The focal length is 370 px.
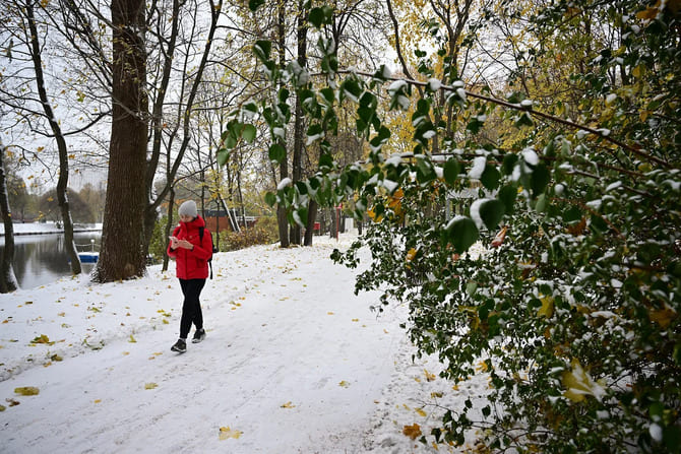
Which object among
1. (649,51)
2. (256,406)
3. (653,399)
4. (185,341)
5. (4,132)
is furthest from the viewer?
(4,132)

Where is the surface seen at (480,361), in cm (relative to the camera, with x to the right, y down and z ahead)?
(163, 157, 436)

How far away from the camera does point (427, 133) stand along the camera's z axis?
1.23m

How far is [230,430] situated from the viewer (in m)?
3.03

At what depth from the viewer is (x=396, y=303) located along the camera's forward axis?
7281 mm

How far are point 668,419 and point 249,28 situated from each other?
11968 mm

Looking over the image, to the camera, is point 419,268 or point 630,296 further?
point 419,268

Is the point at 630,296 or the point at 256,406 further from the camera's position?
the point at 256,406

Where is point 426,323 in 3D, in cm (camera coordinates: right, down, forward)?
(58, 65, 253)

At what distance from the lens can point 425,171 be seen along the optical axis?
114cm

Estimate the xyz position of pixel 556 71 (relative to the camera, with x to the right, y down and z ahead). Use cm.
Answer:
(552, -397, 954)

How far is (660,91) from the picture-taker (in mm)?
2180

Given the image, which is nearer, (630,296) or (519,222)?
(630,296)

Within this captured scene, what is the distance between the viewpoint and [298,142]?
1553 cm

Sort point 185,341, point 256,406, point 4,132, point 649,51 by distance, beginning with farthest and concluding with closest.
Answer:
point 4,132, point 185,341, point 256,406, point 649,51

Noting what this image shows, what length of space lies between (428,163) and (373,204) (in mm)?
1152

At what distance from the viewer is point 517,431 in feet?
9.11

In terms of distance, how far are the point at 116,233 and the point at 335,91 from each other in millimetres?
8266

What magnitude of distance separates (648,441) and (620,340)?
50cm

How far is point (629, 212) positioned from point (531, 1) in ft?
30.6

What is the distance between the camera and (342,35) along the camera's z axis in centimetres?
1318

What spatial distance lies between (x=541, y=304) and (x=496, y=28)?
11244mm

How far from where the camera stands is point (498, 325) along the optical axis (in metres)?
1.62
